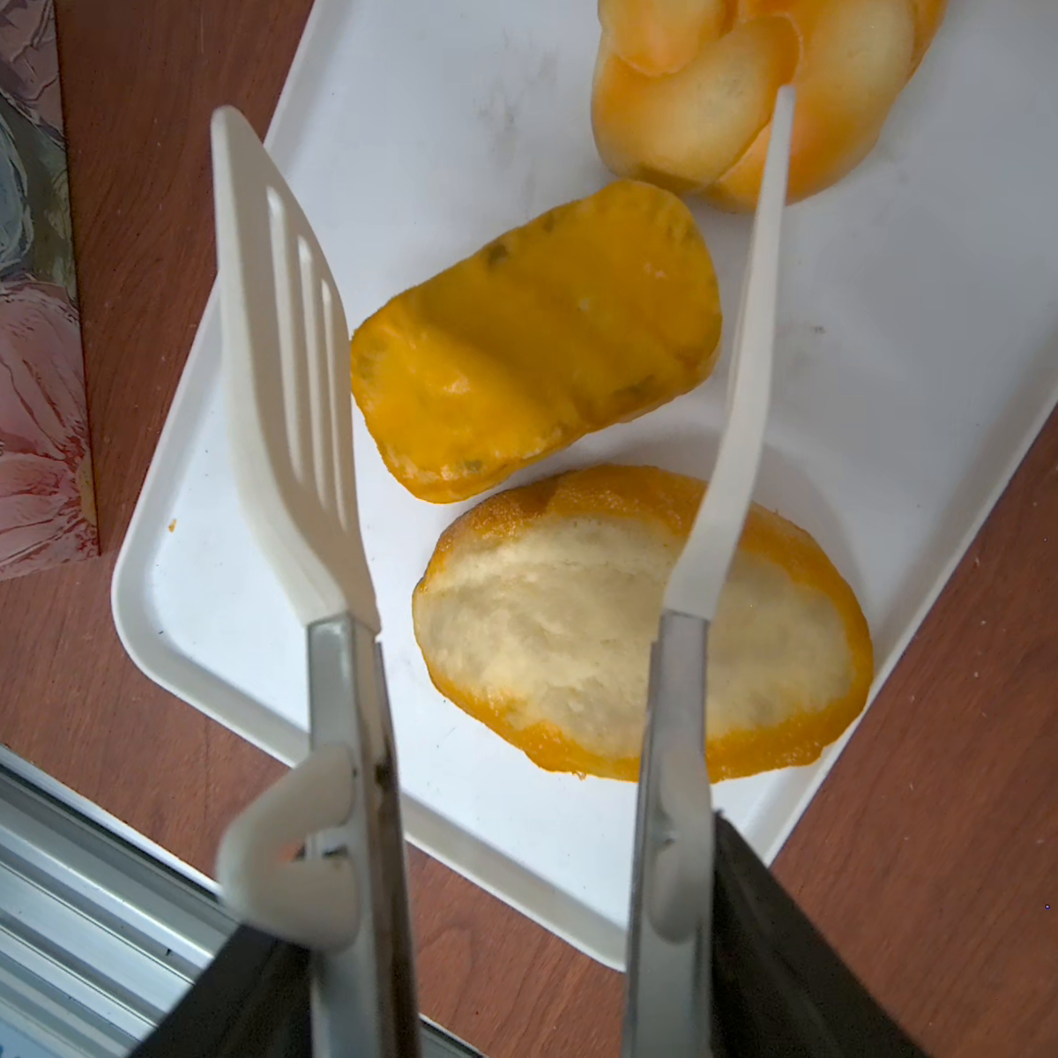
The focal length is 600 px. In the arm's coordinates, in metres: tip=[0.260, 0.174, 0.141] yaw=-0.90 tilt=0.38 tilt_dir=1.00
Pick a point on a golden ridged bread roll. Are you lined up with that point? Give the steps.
Golden ridged bread roll: pixel (541, 585)
Going straight down, the gripper lands at: (562, 692)
Error right in the picture ≈ -0.007 m
Error up in the picture ≈ 0.026 m
Picture right, in the arm's axes = (cos(yaw), sin(yaw)) = (cos(-0.90), sin(-0.90)) = (0.622, -0.783)
Picture up, in the arm's axes = (-sin(yaw), cos(yaw)) = (0.783, 0.622)
Move = error right × picture right + error up × picture up = -0.007 × (0.622, -0.783) + 0.026 × (0.783, 0.622) = (0.016, 0.022) m
New position = tip + move = (0.260, 0.174) + (0.016, 0.022) = (0.276, 0.196) m
Length of the move = √(0.016² + 0.022²) = 0.027 m
Lined up (within 0.02 m)? 0.027 ≥ 0.02, so no
